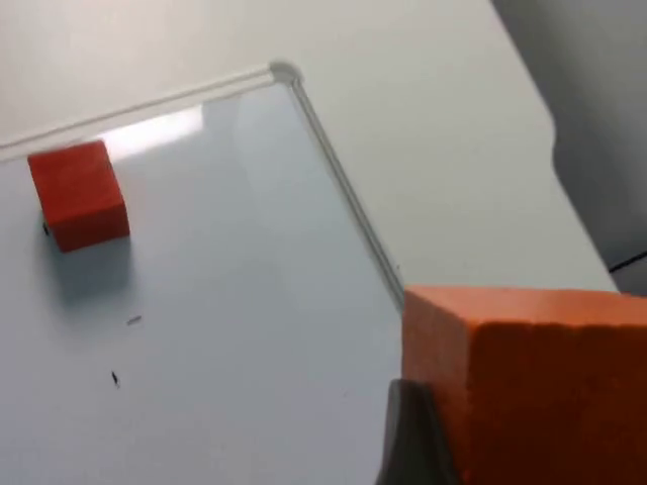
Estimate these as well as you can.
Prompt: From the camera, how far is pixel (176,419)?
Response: 42.5 cm.

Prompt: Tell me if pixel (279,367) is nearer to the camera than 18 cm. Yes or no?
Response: No.

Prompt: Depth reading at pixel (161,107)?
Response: 49.8 cm.

